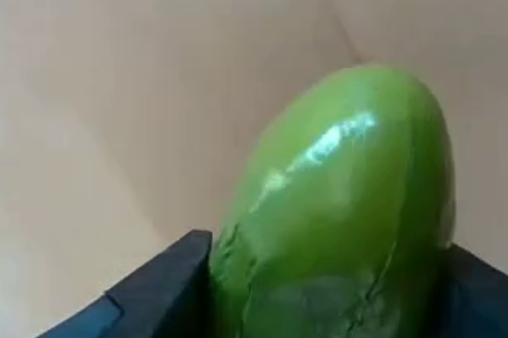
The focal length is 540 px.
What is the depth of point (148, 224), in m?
0.20
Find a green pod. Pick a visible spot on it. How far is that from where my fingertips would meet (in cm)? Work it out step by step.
Where the fingertips would meet: pixel (313, 253), depth ≈ 11.0 cm
Green pod: pixel (334, 237), depth ≈ 7.5 cm
Forward = object depth − fingertip depth = 7.5 − 11.0 = -3.5 cm
Right of the fingertips ≈ 0.0 cm
Down from the fingertips ≈ -0.8 cm
Distance = √(forward² + right² + down²) = √((-3.5)² + 0.0² + (-0.8)²) = 3.6 cm
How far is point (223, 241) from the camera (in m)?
0.09
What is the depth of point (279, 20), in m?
0.16
